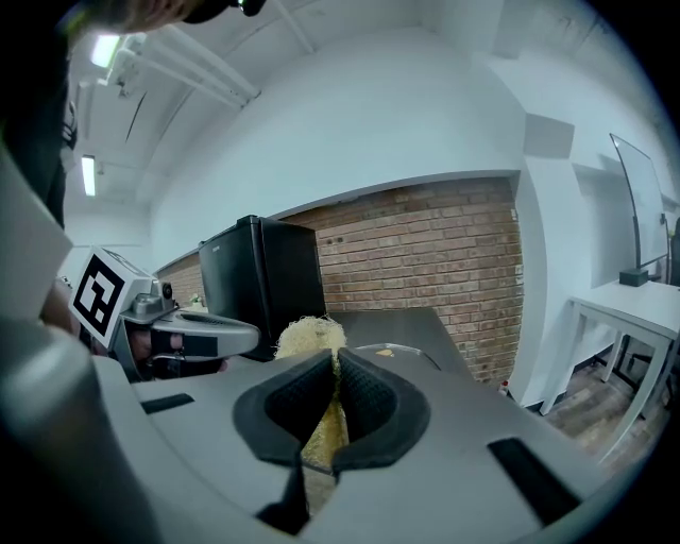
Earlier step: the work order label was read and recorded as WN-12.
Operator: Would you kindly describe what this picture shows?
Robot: A wide-angle view from a gripper shows a pale yellow, fuzzy object at its dark jaws, with a second hand-held device bearing a black-and-white marker on the left, and a black fridge, a brick wall section and a white table with a whiteboard behind.
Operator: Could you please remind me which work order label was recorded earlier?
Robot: It was WN-12.
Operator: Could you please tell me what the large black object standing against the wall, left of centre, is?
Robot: It looks like a black mini fridge.
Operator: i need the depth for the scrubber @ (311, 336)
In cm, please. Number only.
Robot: 12.5
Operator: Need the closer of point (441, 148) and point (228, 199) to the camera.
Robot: point (441, 148)
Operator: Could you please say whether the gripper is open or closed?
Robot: Partly open, with a narrow gap.
